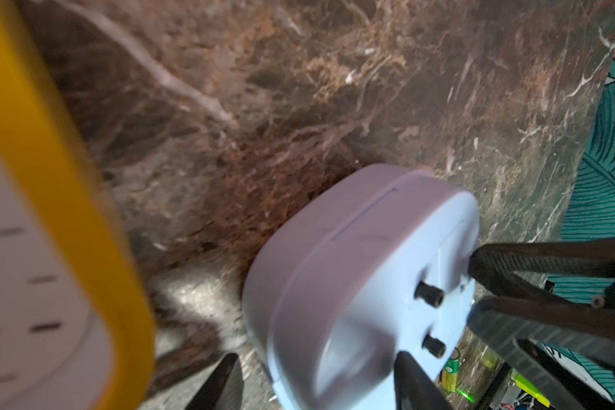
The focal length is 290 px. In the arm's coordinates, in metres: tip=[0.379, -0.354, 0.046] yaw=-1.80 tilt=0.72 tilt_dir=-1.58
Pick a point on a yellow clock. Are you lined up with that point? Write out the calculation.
Yellow clock: at (31, 326)
Where the gripper would land if it went straight down: (315, 367)
Error right in the picture ≈ -0.057 m
Error up in the picture ≈ 0.050 m
Picture right, in the arm's axes = (cos(yaw), sin(yaw)) = (cos(-1.80), sin(-1.80)) = (-0.227, -0.974)
Picture up, in the arm's axes = (-sin(yaw), cos(yaw)) = (0.974, -0.227)
Move = error right × picture right + error up × picture up = -0.057 × (-0.227, -0.974) + 0.050 × (0.974, -0.227) = (0.062, 0.044) m
New position = tip + move = (0.379, -0.354) + (0.062, 0.044) = (0.441, -0.310) m
Length of the move = √(0.062² + 0.044²) = 0.076 m
Lined up (within 0.02 m)? 0.076 ≥ 0.02, so no
